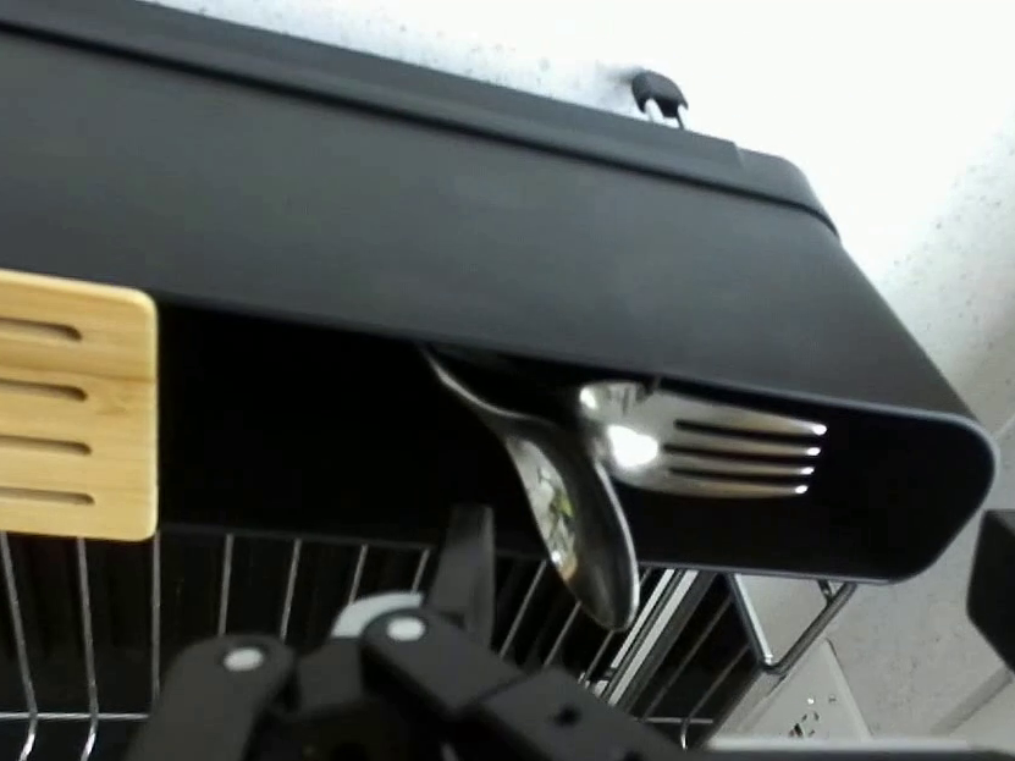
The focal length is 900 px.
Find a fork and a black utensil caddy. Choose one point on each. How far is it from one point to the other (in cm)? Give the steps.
Fork: pixel (715, 445), depth ≈ 19.6 cm
Black utensil caddy: pixel (458, 232), depth ≈ 20.4 cm
Difference across the image ≈ 7.5 cm
Depth difference = 20.4 - 19.6 = 0.8 cm
Total distance = sqrt(difference across the image^2 + depth difference^2) = sqrt(7.5^2 + 0.8^2) = 7.5 cm
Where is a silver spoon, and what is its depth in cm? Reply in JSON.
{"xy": [574, 527], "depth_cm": 20.7}
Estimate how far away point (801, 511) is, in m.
0.24
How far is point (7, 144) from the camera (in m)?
0.18
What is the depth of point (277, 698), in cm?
10.1
